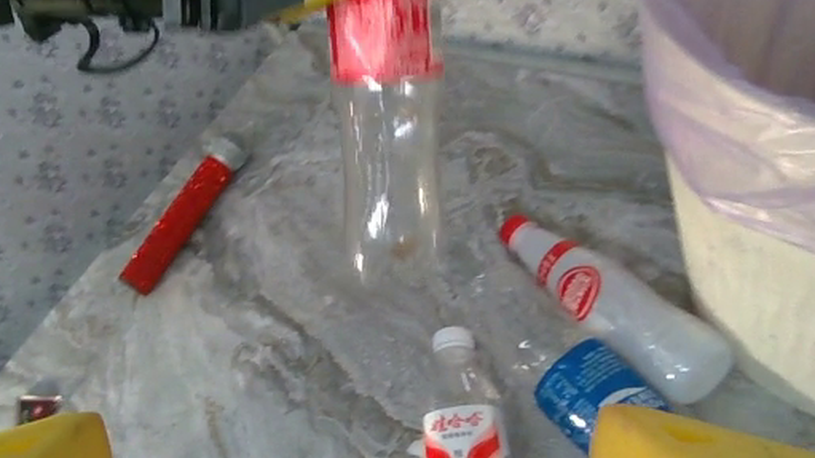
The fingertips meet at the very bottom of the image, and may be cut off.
gap between jaw tips and the small bottle @ x=463, y=442? Reply in plain English.
The small bottle @ x=463, y=442 sits 14.3 in from the gripper's fingertips.
